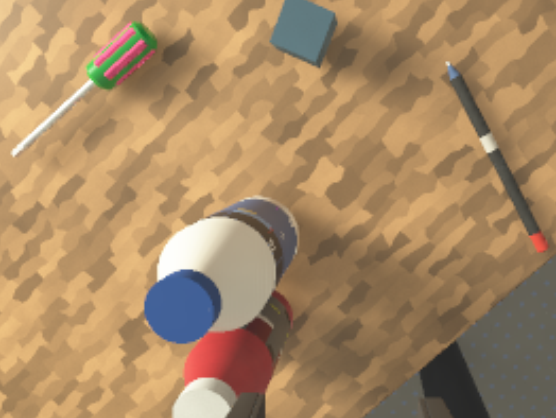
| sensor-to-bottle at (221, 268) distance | 0.255 metres |
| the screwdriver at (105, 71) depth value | 0.387 metres |
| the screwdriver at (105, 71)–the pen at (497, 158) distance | 0.271 metres |
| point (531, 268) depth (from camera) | 0.375 metres |
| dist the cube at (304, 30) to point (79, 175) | 0.197 metres |
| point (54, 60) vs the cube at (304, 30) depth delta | 0.062 metres |
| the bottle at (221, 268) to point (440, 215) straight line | 0.193 metres |
